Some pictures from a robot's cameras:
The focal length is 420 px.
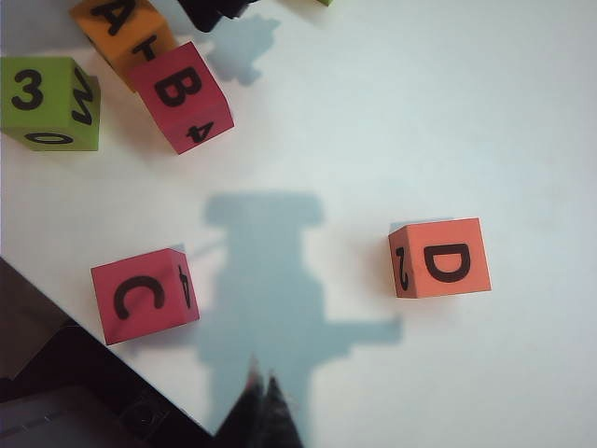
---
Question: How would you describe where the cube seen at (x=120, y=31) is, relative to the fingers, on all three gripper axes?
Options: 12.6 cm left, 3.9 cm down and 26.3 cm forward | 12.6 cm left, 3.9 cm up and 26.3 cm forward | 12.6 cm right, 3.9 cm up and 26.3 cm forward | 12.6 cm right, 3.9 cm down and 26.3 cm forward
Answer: 12.6 cm left, 3.9 cm up and 26.3 cm forward

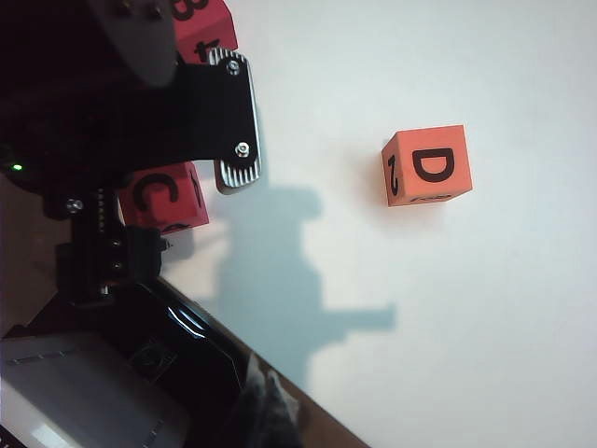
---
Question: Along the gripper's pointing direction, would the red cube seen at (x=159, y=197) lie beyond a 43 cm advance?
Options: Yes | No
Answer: No

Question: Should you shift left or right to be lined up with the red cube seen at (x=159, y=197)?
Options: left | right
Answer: left

